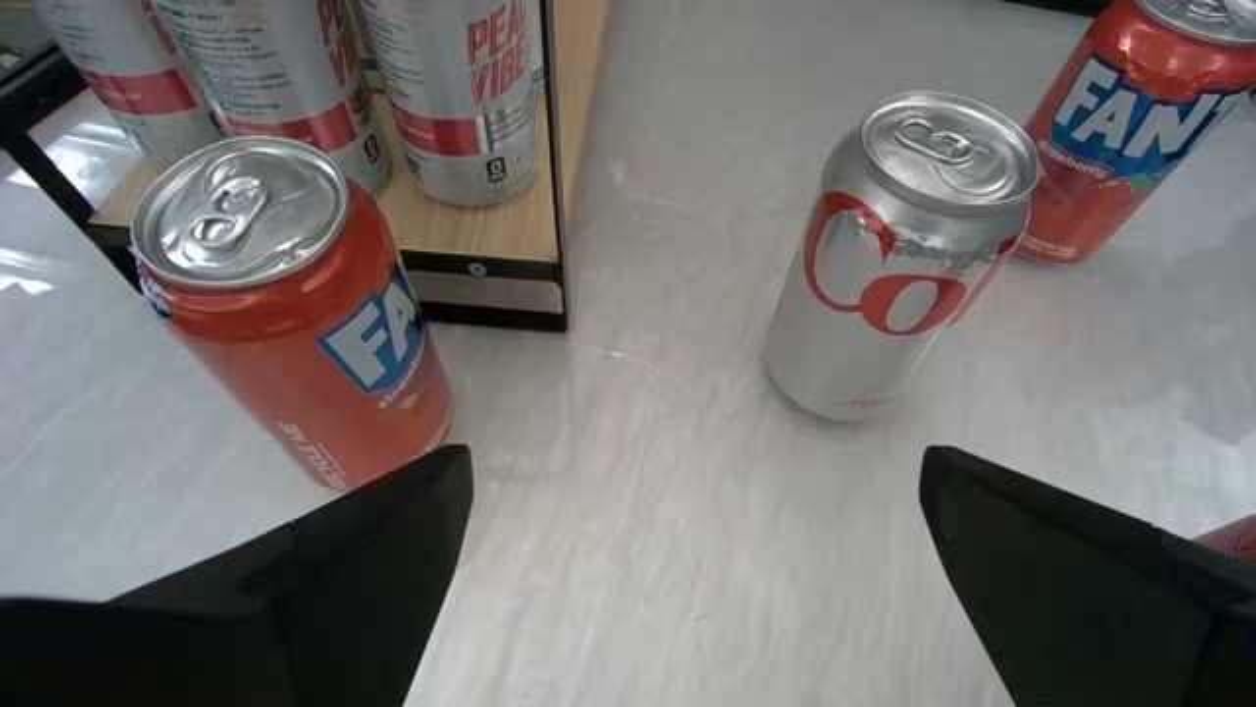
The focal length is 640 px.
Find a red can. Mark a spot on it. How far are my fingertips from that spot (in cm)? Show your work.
Where the fingertips would meet: pixel (692, 472), depth ~ 11.0 cm
Red can: pixel (271, 275), depth ~ 15.3 cm
Forward = object depth - fingertip depth = 15.3 - 11.0 = 4.3 cm
Right of the fingertips ~ -9.7 cm
Down from the fingertips ~ -4.0 cm
Total distance = sqrt(forward**2 + right**2 + down**2) = sqrt(4.3**2 + (-9.7)**2 + (-4.0)**2) = 11.3 cm
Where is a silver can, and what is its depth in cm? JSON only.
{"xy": [931, 173], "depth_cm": 18.7}
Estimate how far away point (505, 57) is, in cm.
22.5
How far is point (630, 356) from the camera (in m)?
0.292
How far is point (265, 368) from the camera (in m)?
0.169
